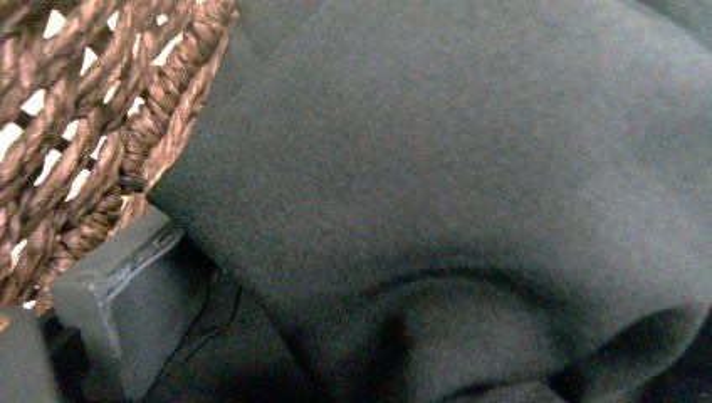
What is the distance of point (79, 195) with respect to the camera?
0.089 m

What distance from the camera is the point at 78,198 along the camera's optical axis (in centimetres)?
8.9

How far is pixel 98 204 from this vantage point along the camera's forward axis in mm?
94

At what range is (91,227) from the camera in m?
0.092

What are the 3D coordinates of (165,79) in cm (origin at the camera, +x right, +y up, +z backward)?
(-5.5, 3.5, -10.5)

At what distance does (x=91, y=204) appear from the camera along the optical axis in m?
0.093

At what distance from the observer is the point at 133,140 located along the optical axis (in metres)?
0.100

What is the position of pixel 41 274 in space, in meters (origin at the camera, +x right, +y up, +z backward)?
(-0.072, -0.017, -0.082)

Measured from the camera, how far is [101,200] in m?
0.095

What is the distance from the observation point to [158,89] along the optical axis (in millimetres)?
104

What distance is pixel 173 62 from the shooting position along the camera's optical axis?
0.106 m
